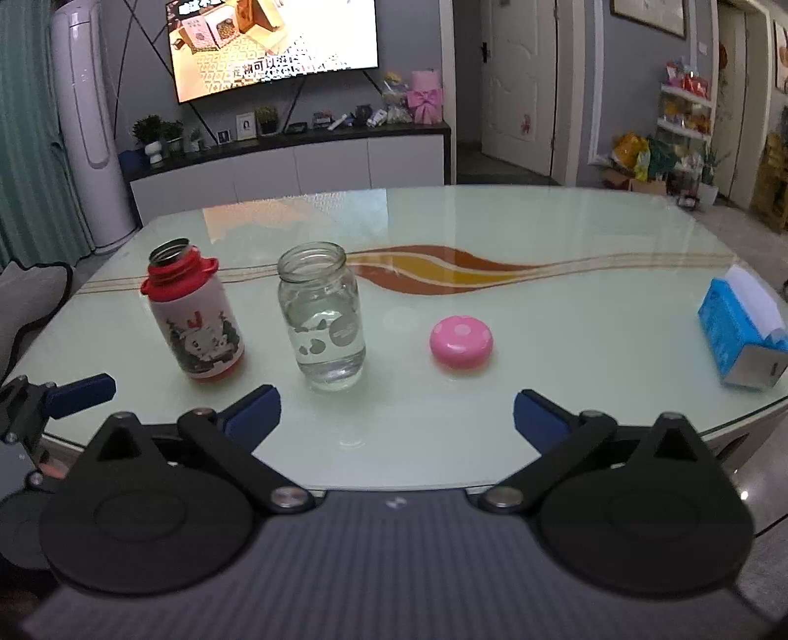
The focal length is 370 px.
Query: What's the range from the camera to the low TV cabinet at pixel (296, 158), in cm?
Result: 168cm or so.
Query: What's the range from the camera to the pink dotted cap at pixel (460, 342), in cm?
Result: 33cm or so.
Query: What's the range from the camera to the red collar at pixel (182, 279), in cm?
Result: 28cm or so.
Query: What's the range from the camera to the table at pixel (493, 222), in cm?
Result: 58cm or so.
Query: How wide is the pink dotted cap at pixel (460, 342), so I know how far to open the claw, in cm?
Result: That'd be about 6cm.
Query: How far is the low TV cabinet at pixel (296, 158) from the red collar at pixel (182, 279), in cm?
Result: Best guess: 162cm.
